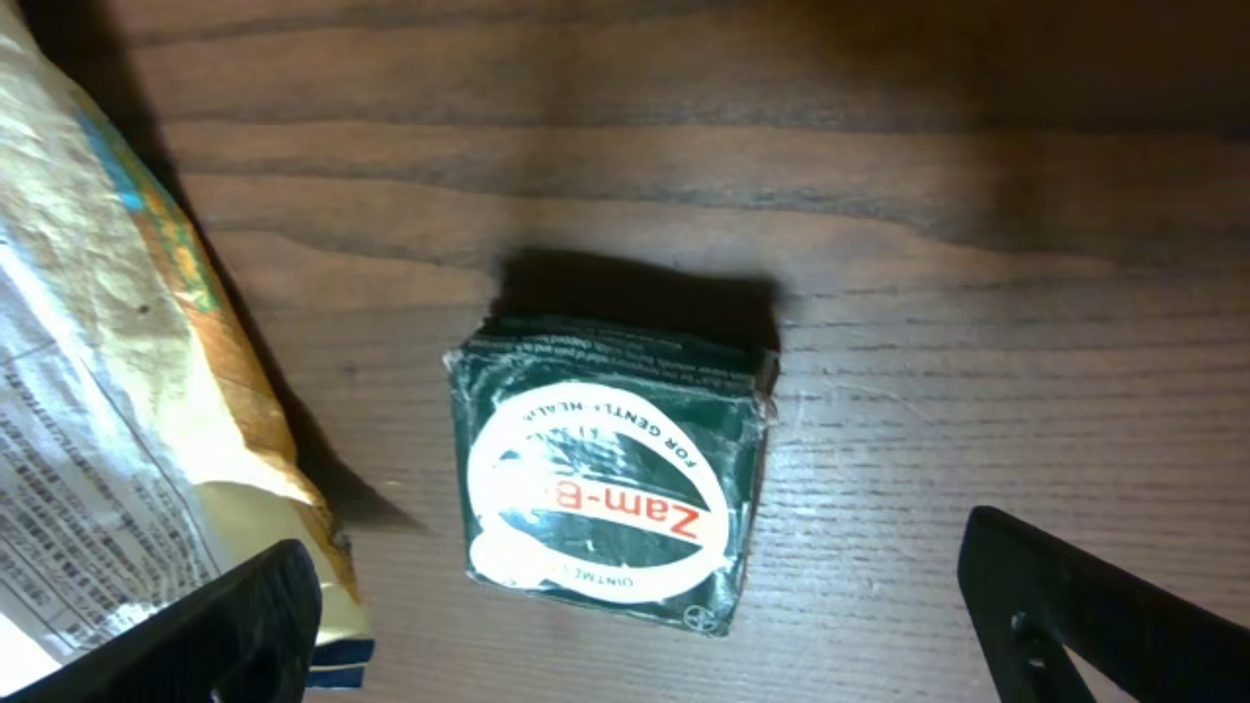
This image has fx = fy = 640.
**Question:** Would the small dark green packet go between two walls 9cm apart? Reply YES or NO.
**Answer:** YES.

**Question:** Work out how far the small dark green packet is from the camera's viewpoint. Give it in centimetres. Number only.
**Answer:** 11.8

